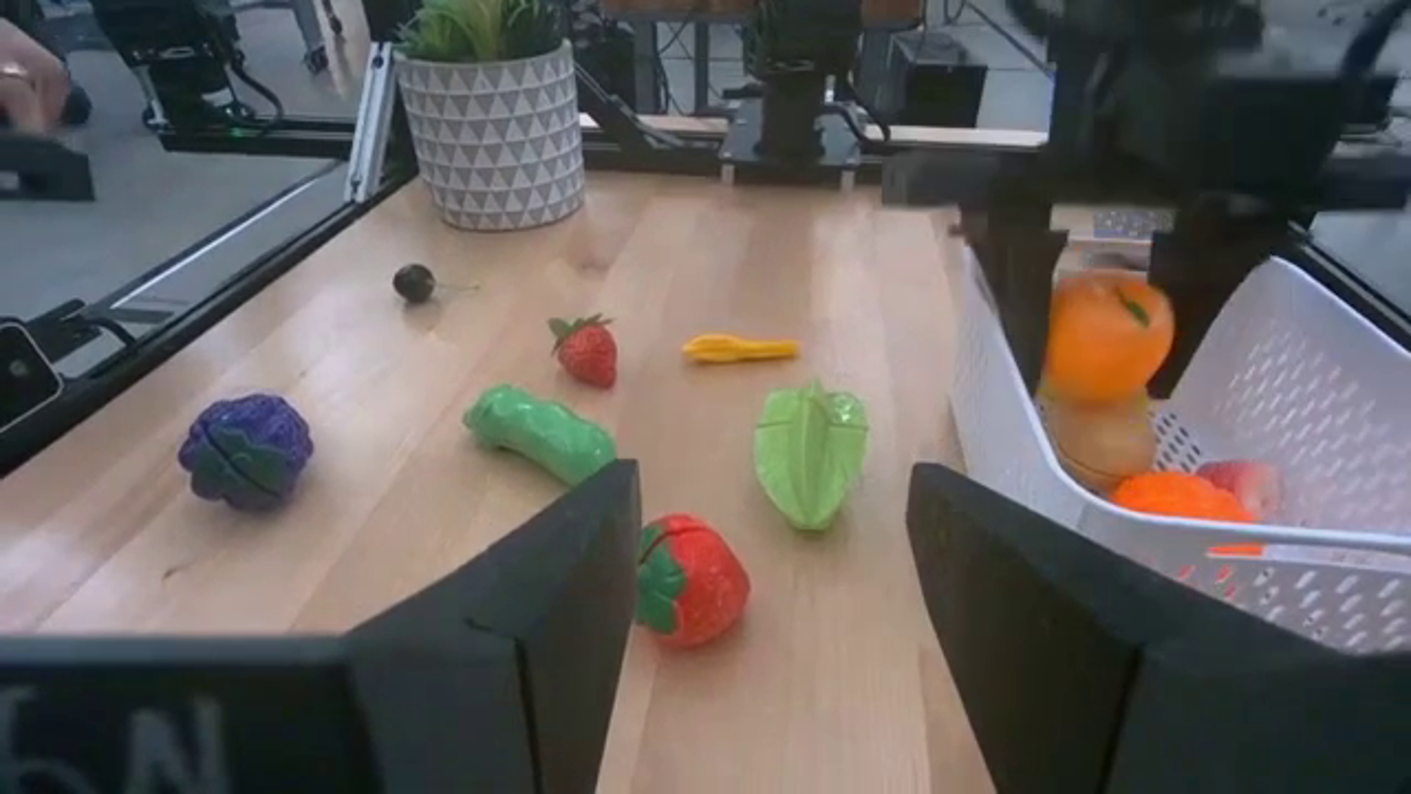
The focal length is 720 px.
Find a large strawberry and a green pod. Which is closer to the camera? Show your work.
Large strawberry: pixel (693, 581), depth ≈ 24.5 cm
Green pod: pixel (516, 422), depth ≈ 33.4 cm
Depths: 24.5 < 33.4
Answer: large strawberry
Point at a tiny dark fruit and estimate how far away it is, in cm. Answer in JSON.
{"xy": [413, 283], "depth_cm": 46.5}
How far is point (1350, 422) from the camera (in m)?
0.289
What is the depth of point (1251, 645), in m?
0.061
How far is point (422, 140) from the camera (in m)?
0.538
